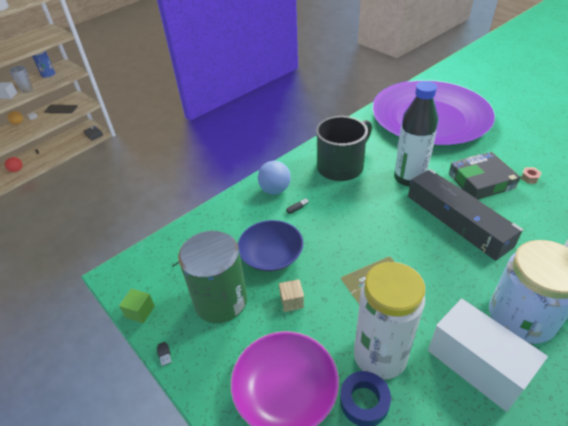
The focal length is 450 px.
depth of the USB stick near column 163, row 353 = 563mm.
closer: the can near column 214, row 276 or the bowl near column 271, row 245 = The can.
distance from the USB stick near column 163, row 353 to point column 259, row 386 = 129mm.
